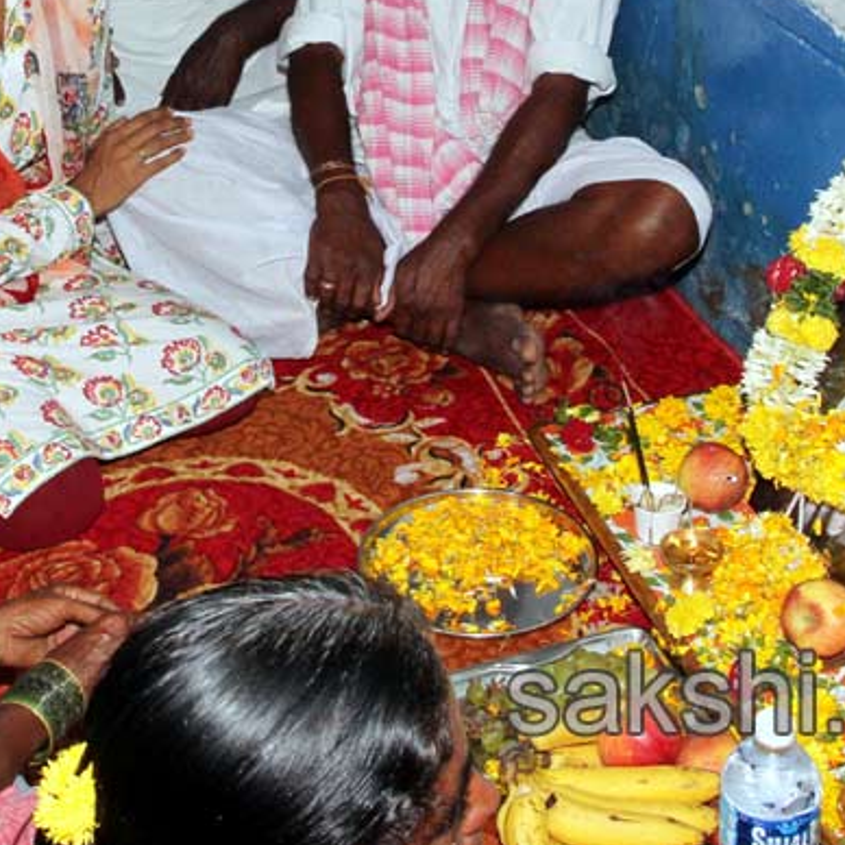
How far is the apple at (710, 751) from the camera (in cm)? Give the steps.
Edges: (679, 747), (735, 747)
Actual size ≈ 8.7 cm
Apparent size = 735 - 679 = 56 px
Focal length ≈ 1740 px
Depth = focal length × actual size / apparent size = 1740 × 8.7 / 56 = 270.3 cm
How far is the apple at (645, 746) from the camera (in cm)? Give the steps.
Edges: (597, 743), (683, 742)
Actual size ≈ 13.6 cm
Apparent size = √((683 - 597)² + (743 - 742)²) = 86 px
Depth = focal length × actual size / apparent size = 1740 × 13.6 / 86 = 275.2 cm
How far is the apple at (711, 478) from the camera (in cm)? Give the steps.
Edges: (678, 478), (752, 478)
Actual size ≈ 14.3 cm
Apparent size = 752 - 678 = 74 px
Depth = focal length × actual size / apparent size = 1740 × 14.3 / 74 = 336.2 cm
